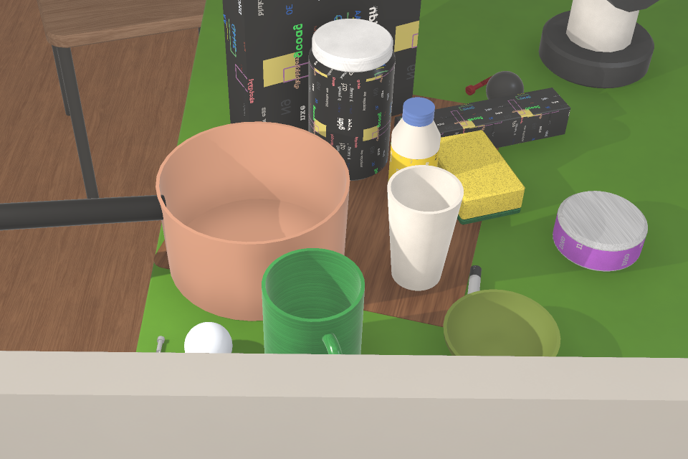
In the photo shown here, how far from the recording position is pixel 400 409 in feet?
1.131

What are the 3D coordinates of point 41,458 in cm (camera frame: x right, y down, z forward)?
(-11.6, 8.8, 36.3)

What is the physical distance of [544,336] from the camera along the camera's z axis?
2.659 ft

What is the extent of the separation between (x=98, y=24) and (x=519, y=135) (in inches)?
49.83

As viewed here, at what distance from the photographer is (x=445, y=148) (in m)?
0.973

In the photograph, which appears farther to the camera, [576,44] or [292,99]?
[576,44]

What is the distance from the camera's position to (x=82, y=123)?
2137mm

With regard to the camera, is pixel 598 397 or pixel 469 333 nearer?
pixel 598 397

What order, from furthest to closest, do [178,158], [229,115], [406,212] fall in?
[229,115] > [178,158] > [406,212]

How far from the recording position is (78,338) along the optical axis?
197.0 centimetres

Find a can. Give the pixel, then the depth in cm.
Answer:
(600, 231), 88.5 cm

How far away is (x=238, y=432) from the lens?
353 millimetres

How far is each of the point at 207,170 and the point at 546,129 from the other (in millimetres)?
381

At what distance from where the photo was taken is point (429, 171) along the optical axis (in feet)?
2.758

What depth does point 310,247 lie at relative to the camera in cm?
79.8

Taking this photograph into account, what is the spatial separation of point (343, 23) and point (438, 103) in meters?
0.203

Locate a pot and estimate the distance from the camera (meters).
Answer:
(227,204), 0.945 meters

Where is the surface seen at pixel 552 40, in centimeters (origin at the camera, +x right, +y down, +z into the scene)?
(25.1, -22.7, 113.8)

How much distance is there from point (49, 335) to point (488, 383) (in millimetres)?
1767
